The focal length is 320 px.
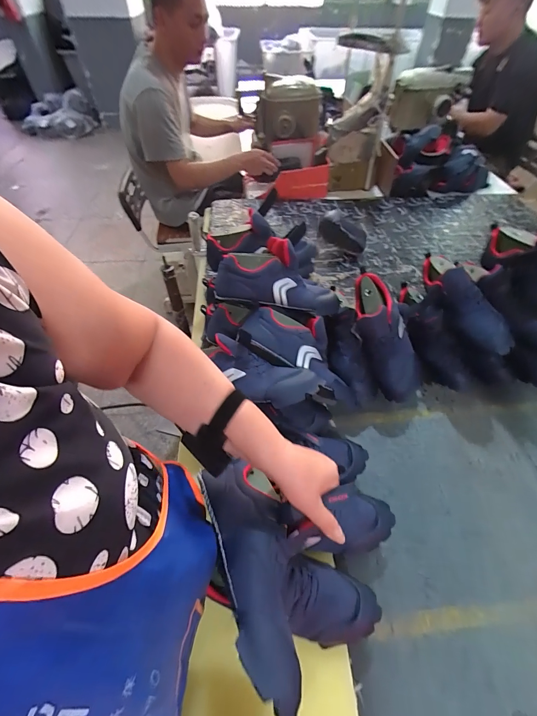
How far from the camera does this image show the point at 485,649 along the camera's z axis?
48.5cm

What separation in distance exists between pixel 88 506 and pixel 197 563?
196 millimetres

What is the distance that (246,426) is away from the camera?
14.49 inches

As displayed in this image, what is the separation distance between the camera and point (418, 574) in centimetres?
54.5

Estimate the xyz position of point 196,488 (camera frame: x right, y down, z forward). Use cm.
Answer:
(-10.0, 18.2, 44.5)

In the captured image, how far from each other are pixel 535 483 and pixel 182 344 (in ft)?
2.498

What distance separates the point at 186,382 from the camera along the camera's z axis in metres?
0.378

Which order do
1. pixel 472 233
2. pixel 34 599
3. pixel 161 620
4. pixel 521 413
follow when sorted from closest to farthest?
pixel 34 599, pixel 161 620, pixel 521 413, pixel 472 233

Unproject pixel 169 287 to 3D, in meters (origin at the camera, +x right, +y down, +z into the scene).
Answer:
(-0.302, -0.214, 0.966)

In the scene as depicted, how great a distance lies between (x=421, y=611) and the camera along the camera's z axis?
1.684 feet

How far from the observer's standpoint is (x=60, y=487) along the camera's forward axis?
16.2 cm

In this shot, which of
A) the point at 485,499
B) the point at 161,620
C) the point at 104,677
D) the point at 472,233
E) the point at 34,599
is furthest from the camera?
the point at 472,233

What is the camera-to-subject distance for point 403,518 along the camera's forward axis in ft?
1.968

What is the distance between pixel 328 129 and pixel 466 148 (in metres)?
0.502

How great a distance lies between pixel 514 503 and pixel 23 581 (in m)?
0.790

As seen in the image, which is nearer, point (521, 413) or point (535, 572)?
point (535, 572)

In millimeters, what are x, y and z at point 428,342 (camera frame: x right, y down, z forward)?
(360, -35, 716)

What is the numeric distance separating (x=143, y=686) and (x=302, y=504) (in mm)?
207

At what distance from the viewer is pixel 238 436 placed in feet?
1.206

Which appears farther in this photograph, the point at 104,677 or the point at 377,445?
the point at 377,445

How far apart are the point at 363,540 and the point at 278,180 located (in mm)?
1115

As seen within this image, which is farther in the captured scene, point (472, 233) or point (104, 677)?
point (472, 233)

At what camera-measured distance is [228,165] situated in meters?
1.140
